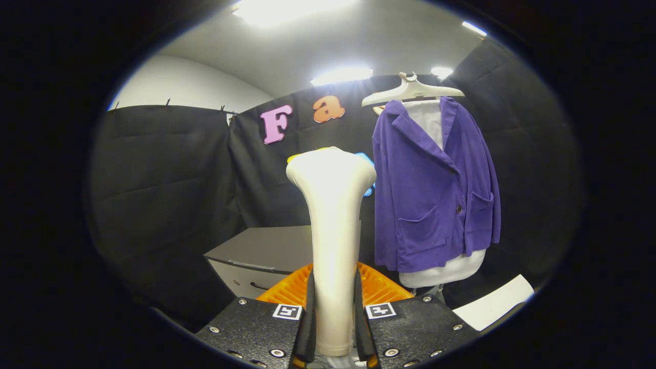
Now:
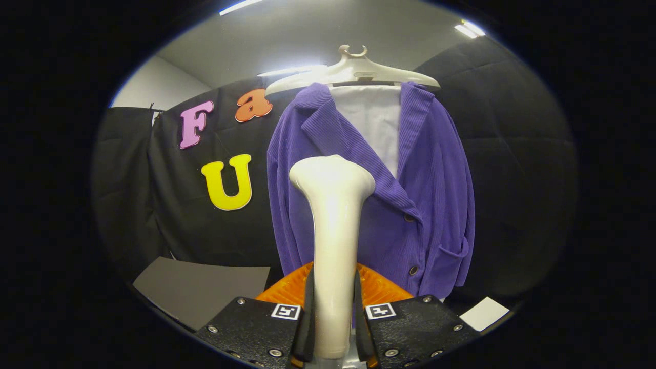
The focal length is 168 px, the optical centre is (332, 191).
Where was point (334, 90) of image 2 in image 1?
[405, 104]
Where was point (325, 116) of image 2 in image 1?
[404, 119]
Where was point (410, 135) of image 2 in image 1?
[447, 127]
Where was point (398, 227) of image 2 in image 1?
[447, 178]
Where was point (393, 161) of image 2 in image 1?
[440, 142]
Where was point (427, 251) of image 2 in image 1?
[466, 196]
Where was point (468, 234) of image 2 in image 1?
[494, 190]
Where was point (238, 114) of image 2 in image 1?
[316, 116]
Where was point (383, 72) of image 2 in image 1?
[429, 91]
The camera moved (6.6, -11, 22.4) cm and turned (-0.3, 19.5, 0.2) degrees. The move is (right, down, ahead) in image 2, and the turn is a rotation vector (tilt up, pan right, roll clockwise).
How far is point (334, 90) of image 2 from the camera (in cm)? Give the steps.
In image 1: (405, 104)
Lens distortion: too large to triangulate
Estimated depth ≈ 22.8 cm
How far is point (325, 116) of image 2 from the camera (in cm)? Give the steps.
In image 1: (404, 119)
Lens distortion: too large to triangulate
Estimated depth ≈ 20.5 cm
